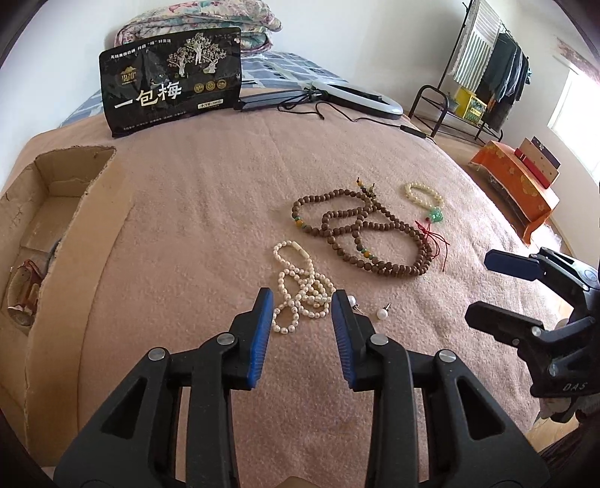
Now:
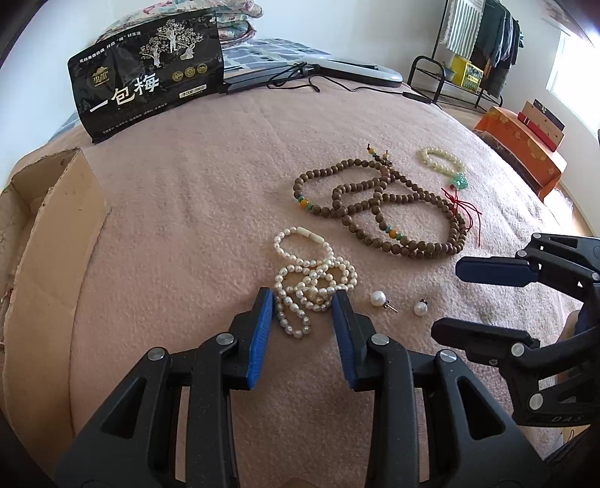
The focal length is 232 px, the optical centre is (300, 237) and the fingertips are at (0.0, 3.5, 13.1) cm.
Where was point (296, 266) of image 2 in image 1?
[290, 271]
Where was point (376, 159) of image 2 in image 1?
[363, 191]
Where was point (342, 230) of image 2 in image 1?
[326, 247]
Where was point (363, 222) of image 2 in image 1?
[344, 242]
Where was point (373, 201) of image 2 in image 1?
[354, 226]
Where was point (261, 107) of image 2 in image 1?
[271, 130]
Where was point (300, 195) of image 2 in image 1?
[297, 216]
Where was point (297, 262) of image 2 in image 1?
[290, 267]
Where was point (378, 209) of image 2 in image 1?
[357, 234]
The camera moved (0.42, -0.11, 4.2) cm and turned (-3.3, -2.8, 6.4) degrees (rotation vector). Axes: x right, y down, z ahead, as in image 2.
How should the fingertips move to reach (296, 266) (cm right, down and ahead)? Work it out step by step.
Match in image 1: (290, 271)
Lens distortion: small
Corrected for the turn = (290, 271) rotated by (3.3, 2.8, -6.4) degrees = (304, 258)
Shift in x = 304 − 296 = 8 px, too small to triangulate
Depth by eye ≈ 13.3 cm
Right of the camera = (x − centre x) × depth / focal length = (296 − 300) × 13.3 / 232 = -0.2 cm
Down from the camera = (y − centre y) × depth / focal length = (266 − 237) × 13.3 / 232 = 1.7 cm
Offset = (right, down, depth) − fingertips = (-0.2, 1.7, 13.3) − (0.0, 3.5, 13.1) = (-0.2, -1.8, 0.2) cm
Between the fingers? maybe
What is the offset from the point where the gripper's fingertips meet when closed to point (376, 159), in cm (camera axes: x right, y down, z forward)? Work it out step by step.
Match in image 1: (363, 191)
Lens distortion: too large to triangulate
Depth by eye ≈ 19.8 cm
Right of the camera ≈ 7.0 cm
Down from the camera ≈ -7.1 cm
Offset = (right, down, depth) − fingertips = (7.0, -7.1, 19.8) − (0.0, 3.5, 13.1) = (7.0, -10.6, 6.7) cm
Between the fingers? no
